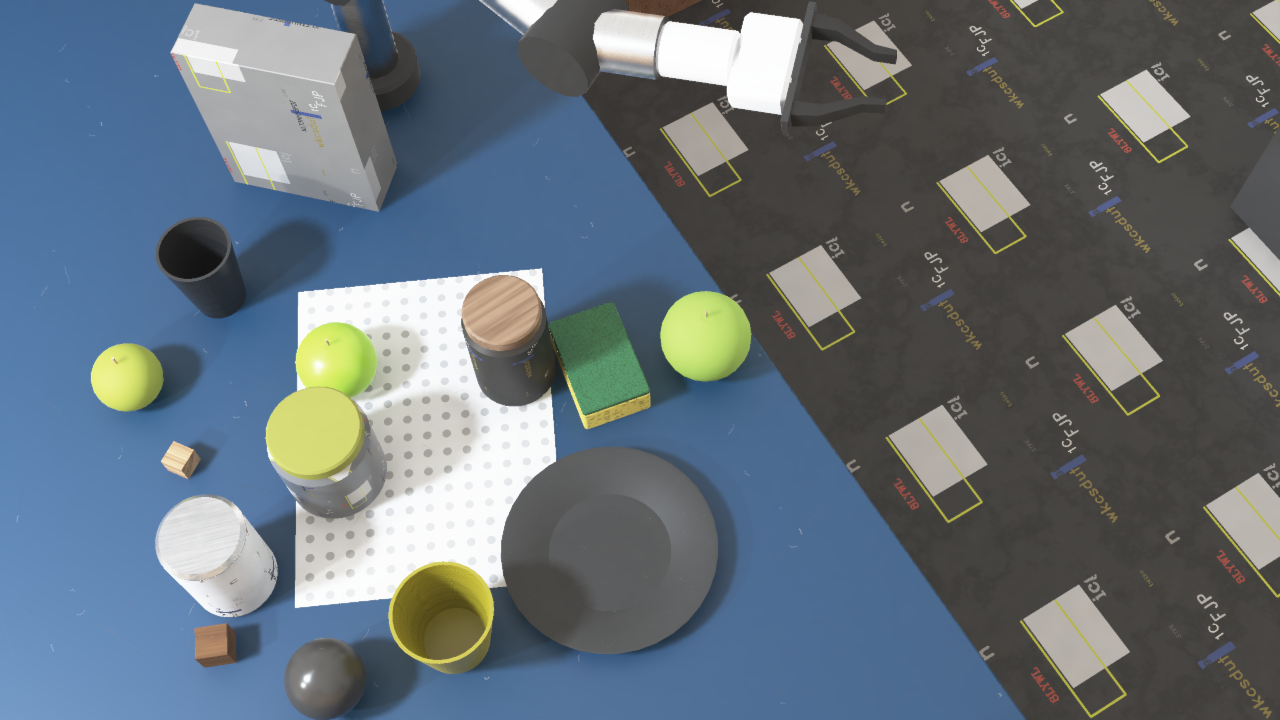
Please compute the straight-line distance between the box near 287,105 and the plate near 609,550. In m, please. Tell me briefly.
The box near 287,105 and the plate near 609,550 sit about 0.49 metres from each other.

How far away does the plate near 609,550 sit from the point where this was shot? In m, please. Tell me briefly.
The camera is separated from the plate near 609,550 by 1.28 metres.

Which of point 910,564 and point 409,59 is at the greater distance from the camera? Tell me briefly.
Of point 910,564 and point 409,59, the one sitting further away is point 409,59.

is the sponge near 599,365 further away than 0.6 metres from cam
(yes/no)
yes

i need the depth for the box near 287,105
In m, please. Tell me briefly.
The distance between the lens and the box near 287,105 is 1.32 metres.

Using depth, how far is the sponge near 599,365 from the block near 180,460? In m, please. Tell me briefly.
Between the sponge near 599,365 and the block near 180,460, the distance is 0.38 metres.

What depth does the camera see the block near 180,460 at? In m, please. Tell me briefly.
Relative to the camera, the block near 180,460 sits at a depth of 1.31 metres.

